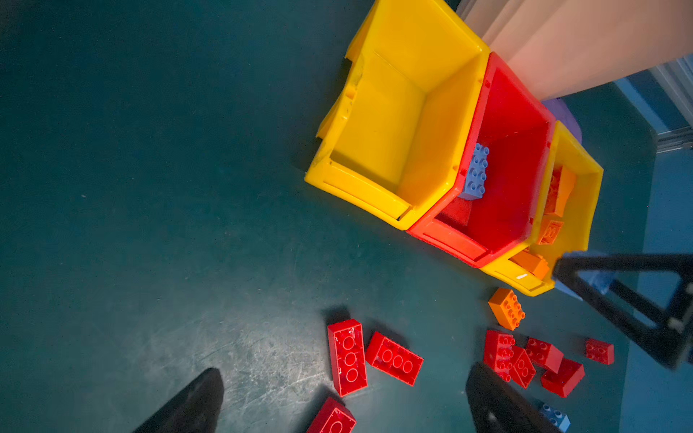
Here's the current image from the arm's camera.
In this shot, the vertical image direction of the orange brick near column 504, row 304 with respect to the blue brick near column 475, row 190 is down.
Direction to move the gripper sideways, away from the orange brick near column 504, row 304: left.
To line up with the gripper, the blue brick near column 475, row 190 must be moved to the left in this image.
